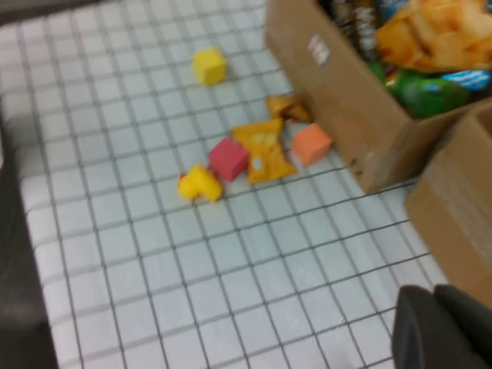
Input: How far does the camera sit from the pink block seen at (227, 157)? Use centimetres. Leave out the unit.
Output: 57.4
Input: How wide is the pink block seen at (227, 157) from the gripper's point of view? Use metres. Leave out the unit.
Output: 0.045
